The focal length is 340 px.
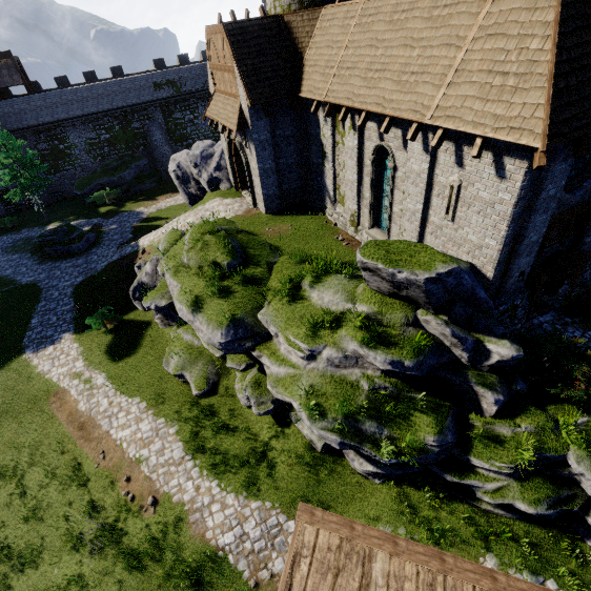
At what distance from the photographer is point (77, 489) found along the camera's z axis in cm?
1371

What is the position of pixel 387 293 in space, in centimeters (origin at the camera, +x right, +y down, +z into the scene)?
(292, -7, 1096)

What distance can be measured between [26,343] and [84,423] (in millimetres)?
7739

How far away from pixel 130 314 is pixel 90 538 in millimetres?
11040

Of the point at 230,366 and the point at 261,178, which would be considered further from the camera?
the point at 261,178

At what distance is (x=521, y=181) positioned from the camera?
903 cm

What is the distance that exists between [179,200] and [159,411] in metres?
24.2

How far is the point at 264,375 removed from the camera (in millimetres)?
13410

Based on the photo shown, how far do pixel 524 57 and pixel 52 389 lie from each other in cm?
2258

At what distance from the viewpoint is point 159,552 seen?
1153cm

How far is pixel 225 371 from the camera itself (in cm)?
1581

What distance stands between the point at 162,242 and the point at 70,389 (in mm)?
8751

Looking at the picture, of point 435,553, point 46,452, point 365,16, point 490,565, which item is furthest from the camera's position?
point 46,452

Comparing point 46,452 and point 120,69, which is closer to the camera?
point 46,452

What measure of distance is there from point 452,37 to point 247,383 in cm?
1322

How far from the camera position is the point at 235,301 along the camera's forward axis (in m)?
13.1

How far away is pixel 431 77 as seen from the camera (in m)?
10.2

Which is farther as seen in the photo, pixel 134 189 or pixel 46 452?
pixel 134 189

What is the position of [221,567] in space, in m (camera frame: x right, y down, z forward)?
(-2.39, 8.62, 11.02)

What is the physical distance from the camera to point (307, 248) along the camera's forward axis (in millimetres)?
16287

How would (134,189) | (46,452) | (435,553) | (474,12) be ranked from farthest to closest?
(134,189), (46,452), (474,12), (435,553)

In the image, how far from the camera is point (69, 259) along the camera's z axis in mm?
25496

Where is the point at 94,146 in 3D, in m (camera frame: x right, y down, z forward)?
(-23.27, -17.18, 36.86)
